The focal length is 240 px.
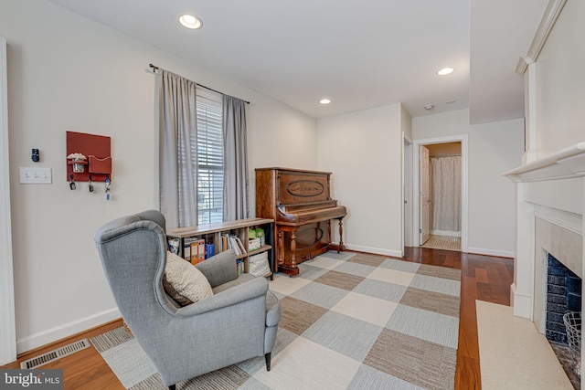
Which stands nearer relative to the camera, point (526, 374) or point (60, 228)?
point (526, 374)

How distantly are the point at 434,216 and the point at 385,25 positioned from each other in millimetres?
5447

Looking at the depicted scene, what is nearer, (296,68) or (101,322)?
(101,322)

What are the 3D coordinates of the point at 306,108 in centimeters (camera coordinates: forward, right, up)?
(429, 25, 153)

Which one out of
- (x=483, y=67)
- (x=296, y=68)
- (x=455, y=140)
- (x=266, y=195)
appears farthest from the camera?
(x=455, y=140)

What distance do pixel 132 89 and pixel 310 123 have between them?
3.12 m

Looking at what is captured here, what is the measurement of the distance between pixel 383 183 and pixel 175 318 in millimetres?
3774

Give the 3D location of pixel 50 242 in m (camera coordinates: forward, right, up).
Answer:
(1.86, -1.85, -0.36)

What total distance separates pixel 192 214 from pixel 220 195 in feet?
1.62

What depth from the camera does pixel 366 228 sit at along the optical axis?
14.5 feet

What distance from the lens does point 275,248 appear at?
11.0ft

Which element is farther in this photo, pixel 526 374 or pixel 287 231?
pixel 287 231

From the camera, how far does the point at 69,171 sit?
6.30ft

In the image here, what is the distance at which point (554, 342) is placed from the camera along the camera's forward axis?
1.84m

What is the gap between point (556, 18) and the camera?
1483 millimetres

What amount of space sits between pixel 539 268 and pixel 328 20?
2.67m

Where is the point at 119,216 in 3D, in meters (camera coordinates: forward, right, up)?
(2.19, -1.56, -0.19)

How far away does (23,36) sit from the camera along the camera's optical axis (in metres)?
1.74

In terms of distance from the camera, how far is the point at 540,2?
56.4 inches

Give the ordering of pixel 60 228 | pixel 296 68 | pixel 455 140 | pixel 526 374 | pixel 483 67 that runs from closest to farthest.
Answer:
pixel 526 374, pixel 60 228, pixel 483 67, pixel 296 68, pixel 455 140

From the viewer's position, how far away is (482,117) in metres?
3.85

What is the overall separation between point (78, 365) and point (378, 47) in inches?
141

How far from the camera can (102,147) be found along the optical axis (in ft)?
6.79
